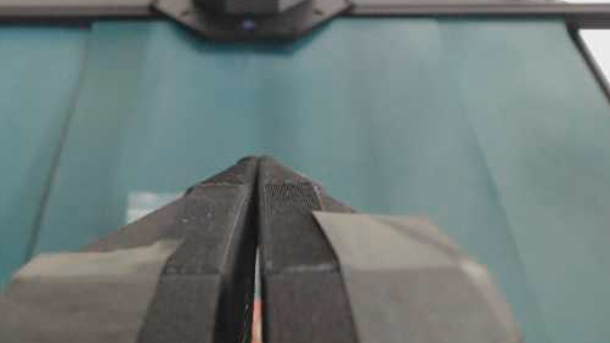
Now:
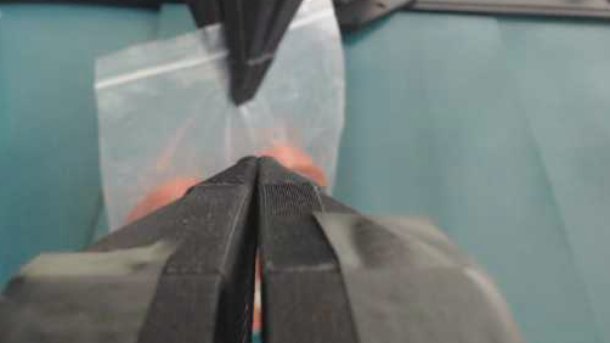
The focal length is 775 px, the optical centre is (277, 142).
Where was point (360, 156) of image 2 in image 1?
[303, 172]
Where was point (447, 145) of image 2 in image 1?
[392, 155]
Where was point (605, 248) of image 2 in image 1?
[555, 254]
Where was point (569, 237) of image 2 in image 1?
[518, 245]
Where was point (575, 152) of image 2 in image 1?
[520, 155]
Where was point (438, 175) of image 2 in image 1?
[383, 188]
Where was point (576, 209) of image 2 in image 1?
[524, 215]
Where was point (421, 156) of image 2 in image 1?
[365, 168]
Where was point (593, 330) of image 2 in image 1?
[546, 342]
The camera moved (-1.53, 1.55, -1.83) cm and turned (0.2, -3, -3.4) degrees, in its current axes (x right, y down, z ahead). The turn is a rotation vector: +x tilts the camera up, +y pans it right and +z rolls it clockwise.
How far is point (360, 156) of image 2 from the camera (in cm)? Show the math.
In image 1: (303, 172)
Lens distortion: small
Without the rotation = (303, 172) rotated by (-0.2, 3, 3.4) degrees = (342, 178)
Disparity in y = 178 - 156 = 22 px
Pixels from centre = 178 - 142 = 36 px
Depth = (focal length * move down - pixels from centre * move ahead) / disparity = (775 * 1.55 - 36 * (-1.83)) / 22 = (1201.25 - (-65.88)) / 22 = 1267.13 / 22 = 57.6 cm
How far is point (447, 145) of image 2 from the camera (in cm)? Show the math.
In image 1: (392, 155)
Lens distortion: small
Without the rotation = (392, 155) rotated by (-0.2, 3, 3.4) degrees = (433, 166)
Disparity in y = 166 - 145 = 21 px
Pixels from centre = 166 - 142 = 24 px
Depth = (focal length * move down - pixels from centre * move ahead) / disparity = (775 * 1.55 - 24 * (-1.83)) / 21 = (1201.25 - (-43.92)) / 21 = 1245.17 / 21 = 59.3 cm
